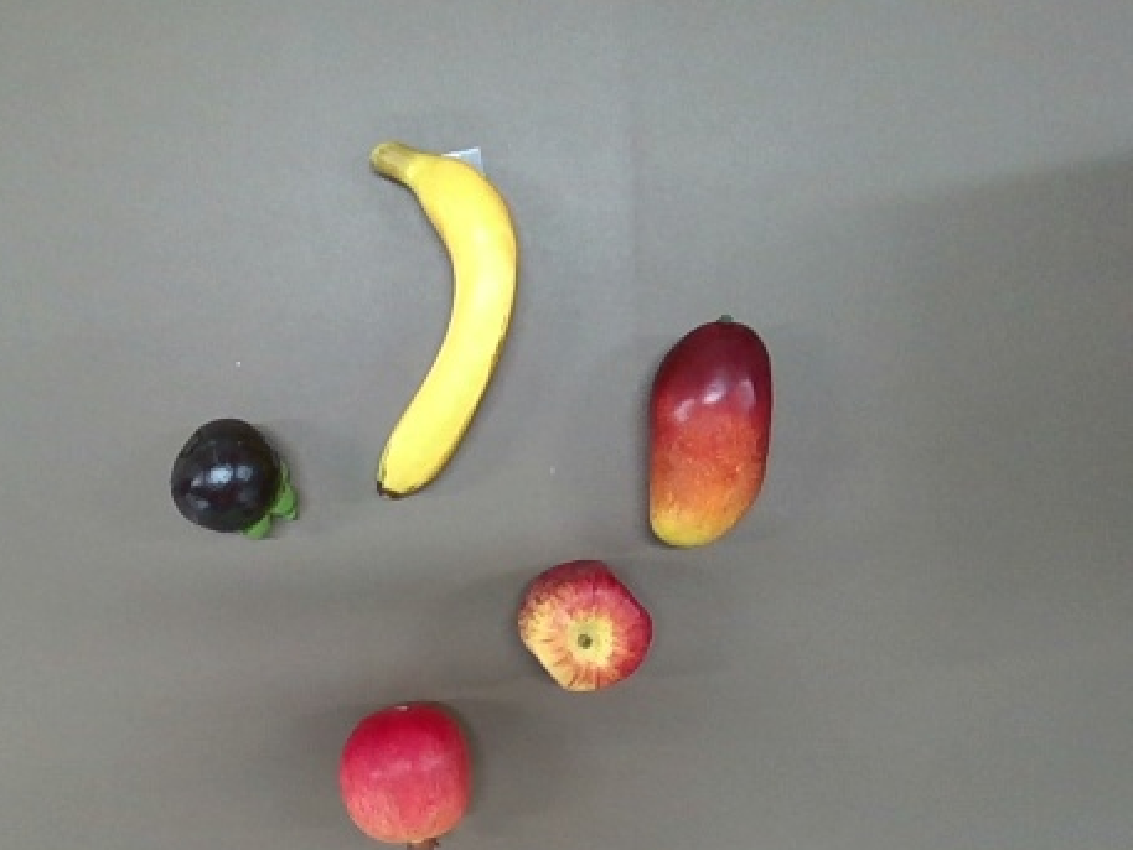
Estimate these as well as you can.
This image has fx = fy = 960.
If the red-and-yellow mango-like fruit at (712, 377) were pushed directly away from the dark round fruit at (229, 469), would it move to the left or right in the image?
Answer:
right
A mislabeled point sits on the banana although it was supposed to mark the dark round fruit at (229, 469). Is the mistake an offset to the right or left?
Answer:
right
